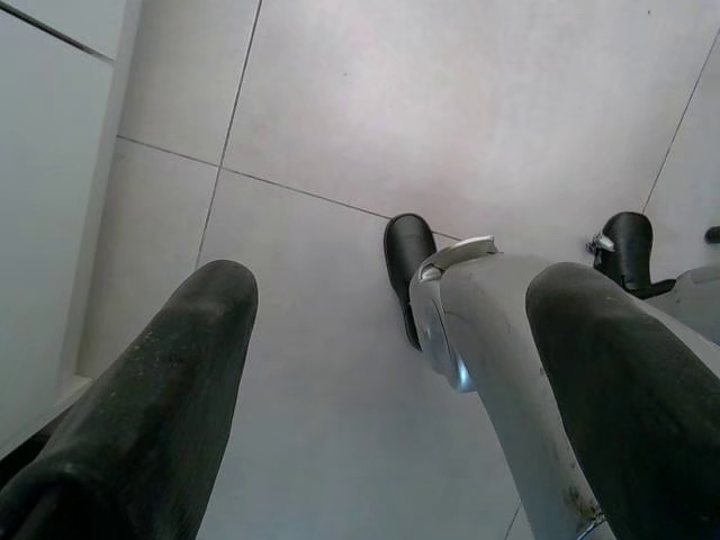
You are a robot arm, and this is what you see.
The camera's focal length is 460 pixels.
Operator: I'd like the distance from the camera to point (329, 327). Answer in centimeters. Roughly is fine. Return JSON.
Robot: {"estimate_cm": 63}
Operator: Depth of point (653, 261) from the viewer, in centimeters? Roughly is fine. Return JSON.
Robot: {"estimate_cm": 63}
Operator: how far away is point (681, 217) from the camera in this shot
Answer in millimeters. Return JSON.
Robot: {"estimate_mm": 618}
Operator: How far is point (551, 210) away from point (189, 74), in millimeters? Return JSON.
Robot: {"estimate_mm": 496}
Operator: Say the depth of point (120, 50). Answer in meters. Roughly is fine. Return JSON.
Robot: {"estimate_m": 0.51}
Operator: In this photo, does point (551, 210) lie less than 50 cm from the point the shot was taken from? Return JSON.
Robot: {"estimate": false}
